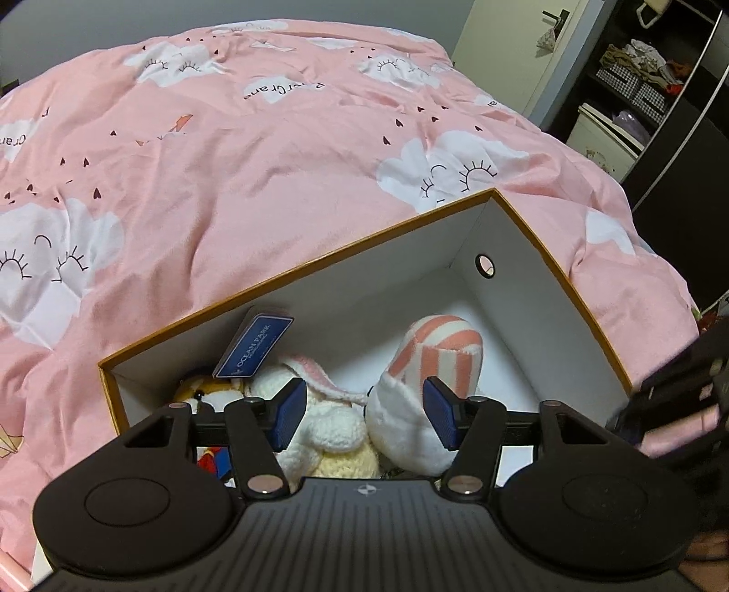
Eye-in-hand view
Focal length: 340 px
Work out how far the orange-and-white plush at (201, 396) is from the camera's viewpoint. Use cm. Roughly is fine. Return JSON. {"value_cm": 20}
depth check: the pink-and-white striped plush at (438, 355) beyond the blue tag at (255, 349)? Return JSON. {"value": false}
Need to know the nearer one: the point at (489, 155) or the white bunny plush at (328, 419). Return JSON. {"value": "white bunny plush at (328, 419)"}
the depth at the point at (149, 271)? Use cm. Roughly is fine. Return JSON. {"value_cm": 25}
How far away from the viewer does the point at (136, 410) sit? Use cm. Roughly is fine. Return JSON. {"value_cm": 18}
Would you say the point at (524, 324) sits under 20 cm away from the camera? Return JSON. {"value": false}
